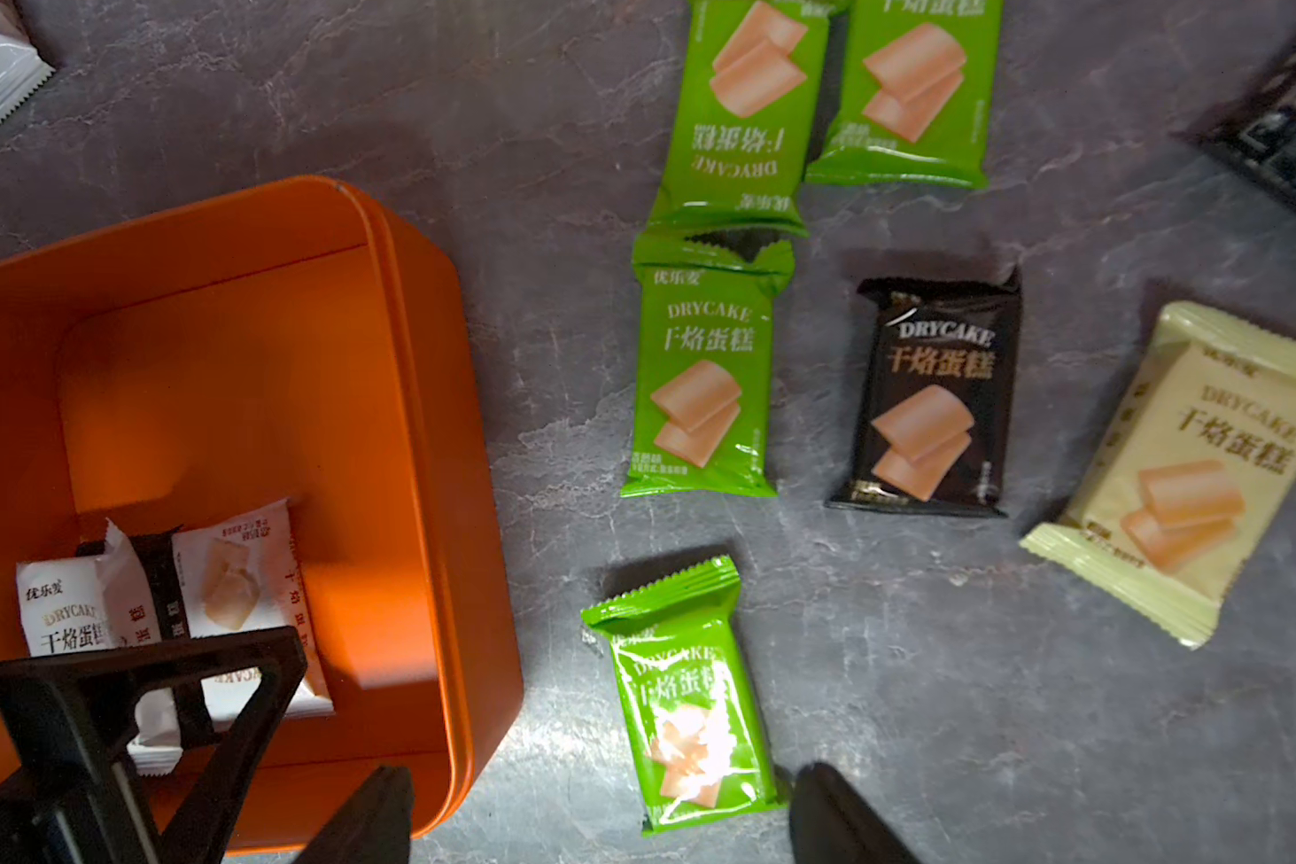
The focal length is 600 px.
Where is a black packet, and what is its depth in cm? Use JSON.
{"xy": [950, 326], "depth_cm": 18.0}
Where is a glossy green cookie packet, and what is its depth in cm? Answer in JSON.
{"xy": [760, 30], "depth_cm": 19.0}
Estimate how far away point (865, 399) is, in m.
0.19
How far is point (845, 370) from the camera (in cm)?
20.4
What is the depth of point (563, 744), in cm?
22.6
